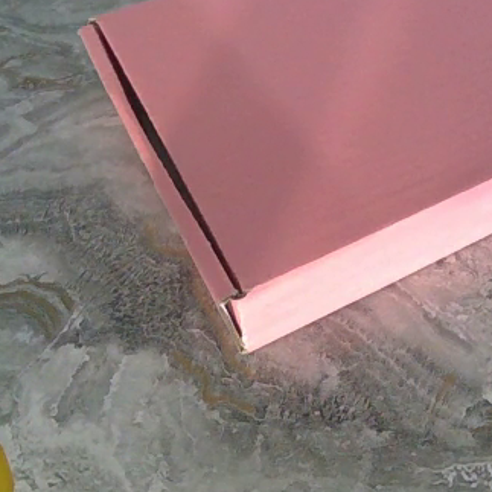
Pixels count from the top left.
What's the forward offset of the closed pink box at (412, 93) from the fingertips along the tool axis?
Roughly 0.110m
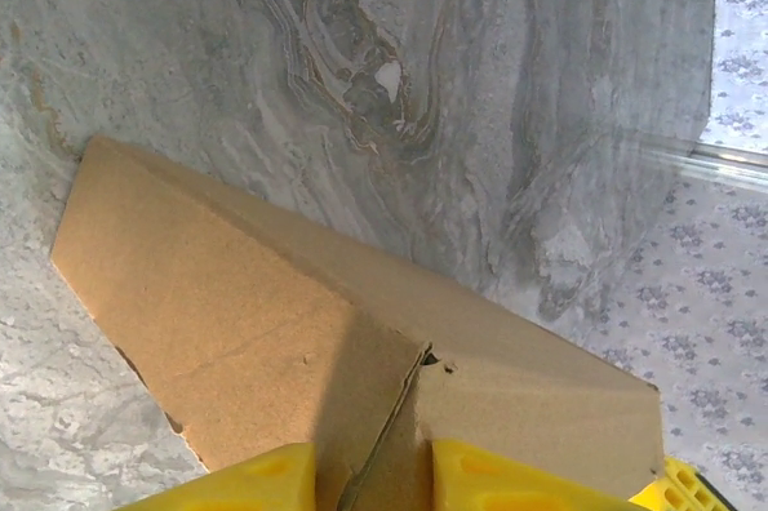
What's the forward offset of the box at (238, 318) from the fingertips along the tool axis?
Roughly 0.035m
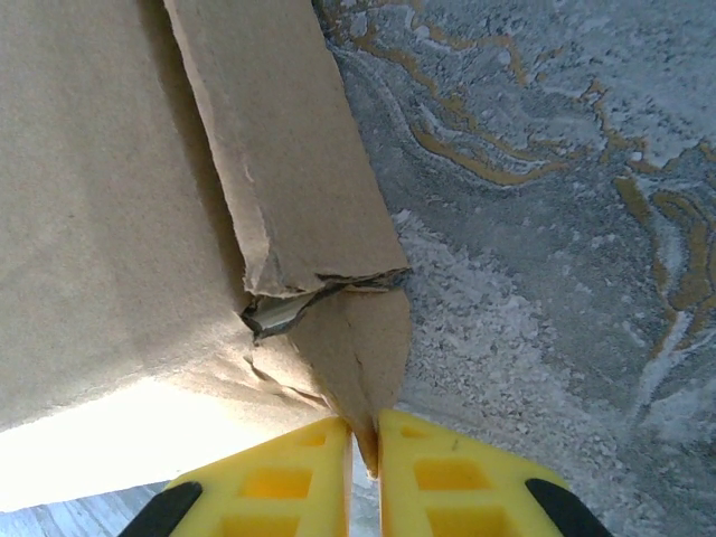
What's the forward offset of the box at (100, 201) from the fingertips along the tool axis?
Roughly 0.008m
